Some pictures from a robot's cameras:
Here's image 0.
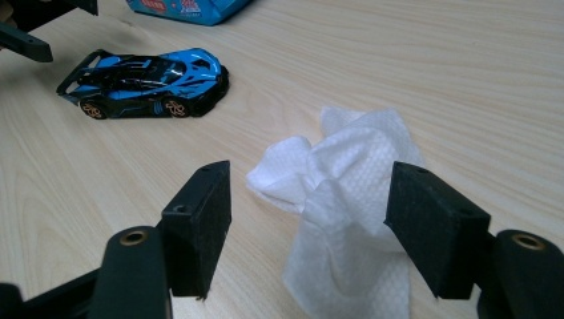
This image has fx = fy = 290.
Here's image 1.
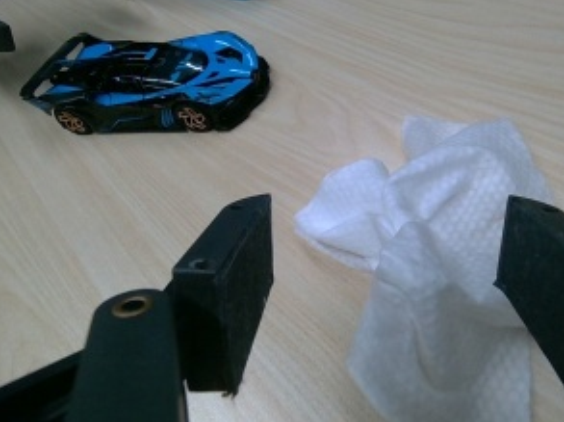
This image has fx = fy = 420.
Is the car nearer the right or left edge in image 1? left
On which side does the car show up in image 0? left
